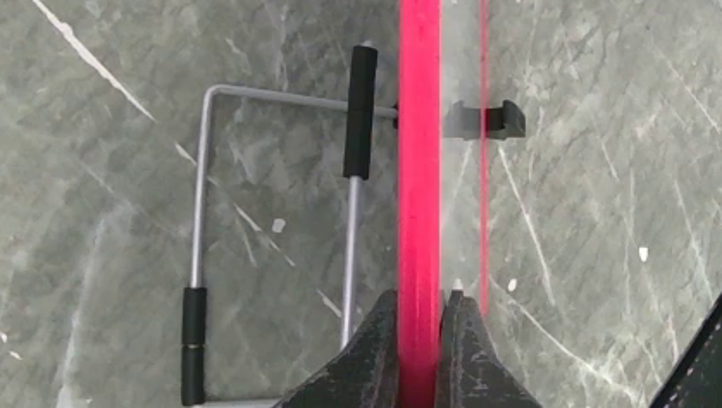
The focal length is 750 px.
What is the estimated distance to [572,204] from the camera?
449 mm

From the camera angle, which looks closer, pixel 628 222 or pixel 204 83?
pixel 204 83

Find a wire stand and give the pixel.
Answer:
(350, 228)

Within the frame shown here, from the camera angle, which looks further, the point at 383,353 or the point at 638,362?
the point at 638,362

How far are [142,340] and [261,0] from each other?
0.565ft

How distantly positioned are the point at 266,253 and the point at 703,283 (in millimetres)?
309

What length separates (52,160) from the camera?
0.34m

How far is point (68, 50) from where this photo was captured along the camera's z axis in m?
0.34

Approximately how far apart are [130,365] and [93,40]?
145mm

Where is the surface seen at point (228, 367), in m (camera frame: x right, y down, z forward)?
(-0.061, 0.077, 0.360)

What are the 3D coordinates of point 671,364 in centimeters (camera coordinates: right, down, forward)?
(20.7, 10.7, 47.2)

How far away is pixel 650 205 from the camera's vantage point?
0.47 meters

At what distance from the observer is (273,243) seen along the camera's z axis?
14.73 inches

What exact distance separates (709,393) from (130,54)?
41.5 centimetres

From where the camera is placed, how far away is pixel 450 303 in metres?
0.13

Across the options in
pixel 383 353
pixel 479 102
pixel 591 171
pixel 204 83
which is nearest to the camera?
pixel 383 353

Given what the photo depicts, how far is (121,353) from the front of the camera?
0.34 m

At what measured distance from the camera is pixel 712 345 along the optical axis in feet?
1.59
